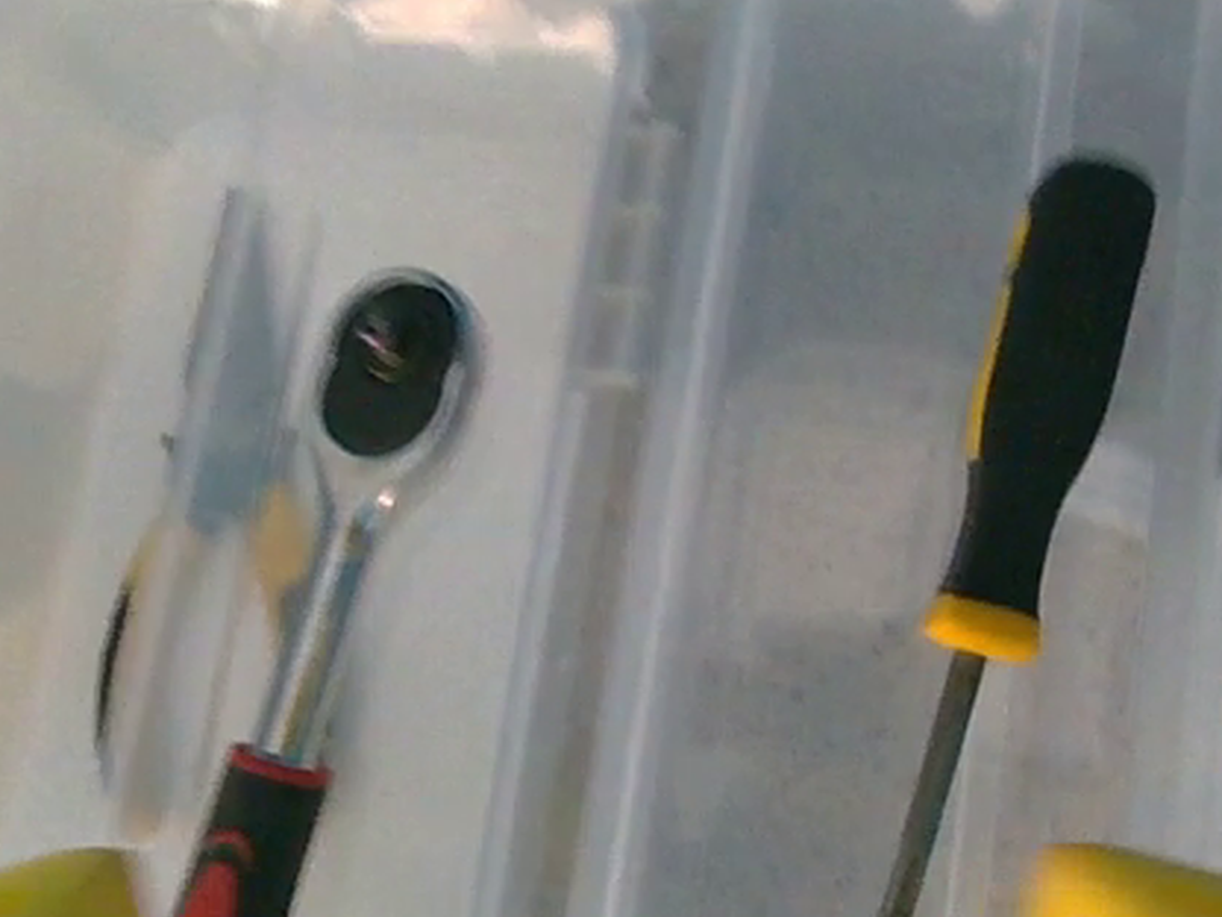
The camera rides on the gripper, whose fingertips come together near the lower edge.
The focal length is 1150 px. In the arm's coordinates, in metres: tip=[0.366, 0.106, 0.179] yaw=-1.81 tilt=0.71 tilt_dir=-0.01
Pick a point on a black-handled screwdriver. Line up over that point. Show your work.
Black-handled screwdriver: pixel (1061, 327)
Spot straight below the gripper: (649, 858)
Offset right in the image ≈ 0.050 m
Offset up in the image ≈ 0.061 m
Image right, in the arm's axes = (cos(yaw), sin(yaw)) = (cos(-1.81), sin(-1.81)) = (-0.237, -0.972)
Image up, in the arm's axes = (-sin(yaw), cos(yaw)) = (0.972, -0.237)
Move = offset right × image right + offset up × image up = 0.050 × (-0.237, -0.972) + 0.061 × (0.972, -0.237) = (0.047, -0.063) m
New position = tip + move = (0.366, 0.106) + (0.047, -0.063) = (0.413, 0.043) m
Distance to move = √(0.047² + (-0.063)²) = 0.079 m
Lined up before the move (within 0.02 m)? 0.079 ≥ 0.02, so no
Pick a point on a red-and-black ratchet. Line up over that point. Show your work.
Red-and-black ratchet: pixel (400, 351)
Spot straight below the gripper: (649, 858)
Offset right in the image ≈ -0.044 m
Offset up in the image ≈ 0.077 m
Image right, in the arm's axes = (cos(yaw), sin(yaw)) = (cos(-1.81), sin(-1.81)) = (-0.237, -0.972)
Image up, in the arm's axes = (-sin(yaw), cos(yaw)) = (0.972, -0.237)
Move = offset right × image right + offset up × image up = -0.044 × (-0.237, -0.972) + 0.077 × (0.972, -0.237) = (0.085, 0.025) m
New position = tip + move = (0.366, 0.106) + (0.085, 0.025) = (0.451, 0.131) m
Distance to move = √(0.085² + 0.025²) = 0.089 m
Lined up before the move (within 0.02 m)? 0.089 ≥ 0.02, so no
